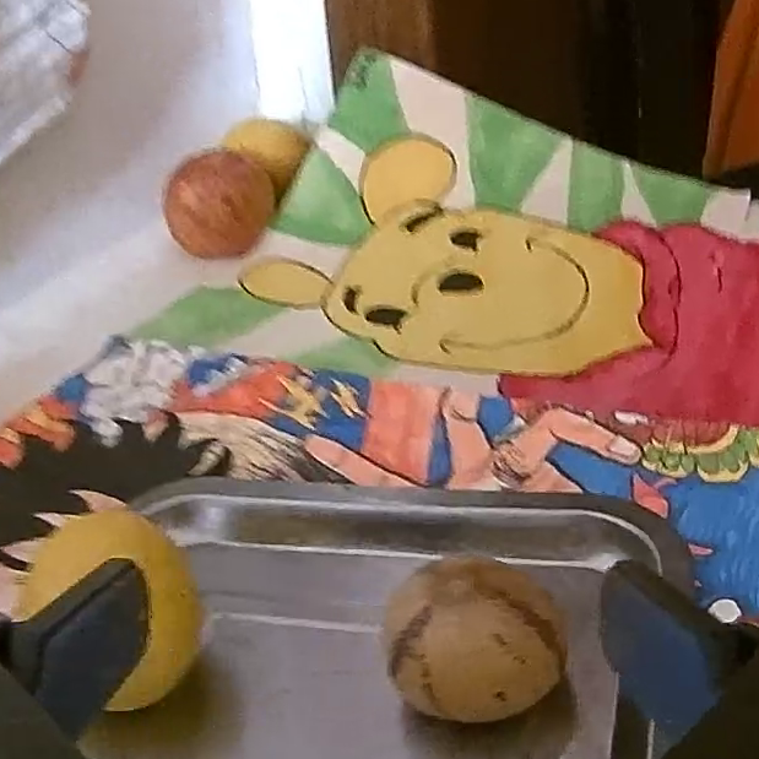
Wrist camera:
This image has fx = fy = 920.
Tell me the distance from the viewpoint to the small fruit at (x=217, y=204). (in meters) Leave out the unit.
0.512
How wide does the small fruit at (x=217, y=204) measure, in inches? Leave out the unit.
2.4
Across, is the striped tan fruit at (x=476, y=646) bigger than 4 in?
No.
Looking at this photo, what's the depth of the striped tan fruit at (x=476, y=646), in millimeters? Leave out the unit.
231
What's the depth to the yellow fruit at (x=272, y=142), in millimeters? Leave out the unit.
557
